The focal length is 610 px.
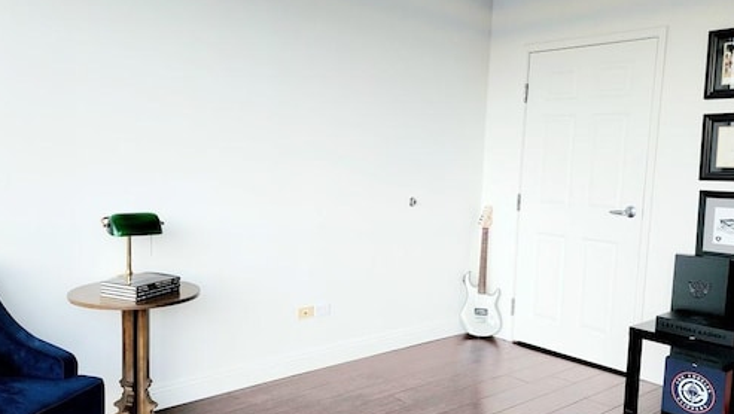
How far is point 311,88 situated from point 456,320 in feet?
7.03

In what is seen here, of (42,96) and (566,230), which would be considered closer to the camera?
(42,96)

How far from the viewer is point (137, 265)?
2.97 metres

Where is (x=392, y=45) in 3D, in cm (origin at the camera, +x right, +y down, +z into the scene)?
(17, -106, 405)

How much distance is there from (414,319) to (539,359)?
35.6 inches

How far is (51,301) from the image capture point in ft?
8.96

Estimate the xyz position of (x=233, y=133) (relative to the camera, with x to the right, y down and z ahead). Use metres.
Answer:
(-0.72, -0.39, 3.29)

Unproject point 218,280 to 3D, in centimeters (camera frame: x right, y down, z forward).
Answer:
(-80, 40, 328)

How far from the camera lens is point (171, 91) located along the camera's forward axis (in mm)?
3060

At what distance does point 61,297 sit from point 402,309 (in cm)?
227

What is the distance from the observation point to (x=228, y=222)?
330 cm

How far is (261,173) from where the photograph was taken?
3.42 m

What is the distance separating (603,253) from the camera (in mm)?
3994

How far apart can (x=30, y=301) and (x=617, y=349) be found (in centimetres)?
338

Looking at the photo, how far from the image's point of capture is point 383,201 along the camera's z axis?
161 inches

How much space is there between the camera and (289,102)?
3.52 m

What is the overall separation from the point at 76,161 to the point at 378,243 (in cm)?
197

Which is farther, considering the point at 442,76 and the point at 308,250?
the point at 442,76

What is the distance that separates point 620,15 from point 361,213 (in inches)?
82.0

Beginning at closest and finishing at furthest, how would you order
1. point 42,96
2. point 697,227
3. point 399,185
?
point 42,96
point 697,227
point 399,185

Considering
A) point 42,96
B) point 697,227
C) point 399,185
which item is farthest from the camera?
point 399,185

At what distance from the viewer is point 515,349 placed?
4.34 meters

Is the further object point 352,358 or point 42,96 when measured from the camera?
point 352,358
